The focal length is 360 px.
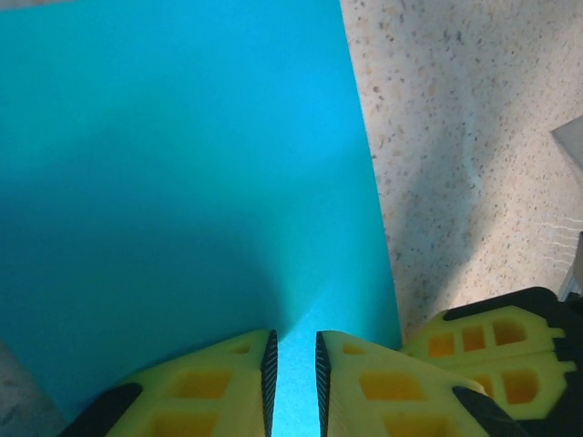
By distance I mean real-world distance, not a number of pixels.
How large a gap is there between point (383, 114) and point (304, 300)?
0.206 feet

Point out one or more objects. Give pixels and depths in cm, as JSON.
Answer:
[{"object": "blue paper", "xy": [182, 182], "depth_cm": 7.2}]

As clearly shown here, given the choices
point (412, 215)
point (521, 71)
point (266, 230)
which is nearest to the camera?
point (266, 230)

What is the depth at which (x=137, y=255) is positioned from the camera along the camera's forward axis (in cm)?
6.8

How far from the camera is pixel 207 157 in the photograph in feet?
0.243

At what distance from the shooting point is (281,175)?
8.9 centimetres

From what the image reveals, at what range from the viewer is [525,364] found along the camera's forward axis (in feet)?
0.353

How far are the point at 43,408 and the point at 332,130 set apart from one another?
0.087 metres

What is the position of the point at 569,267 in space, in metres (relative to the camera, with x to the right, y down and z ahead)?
(0.303, 0.054, 0.382)

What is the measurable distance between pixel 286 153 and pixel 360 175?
0.102ft

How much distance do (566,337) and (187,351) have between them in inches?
4.39

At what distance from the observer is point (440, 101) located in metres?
0.134

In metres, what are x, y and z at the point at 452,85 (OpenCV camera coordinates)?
(0.063, -0.052, 0.138)

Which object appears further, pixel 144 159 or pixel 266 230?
pixel 266 230

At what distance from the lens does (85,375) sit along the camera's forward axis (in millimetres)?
65

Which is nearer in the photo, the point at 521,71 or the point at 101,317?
the point at 101,317

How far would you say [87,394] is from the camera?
66 mm

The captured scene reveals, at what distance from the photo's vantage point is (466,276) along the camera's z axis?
0.184 meters
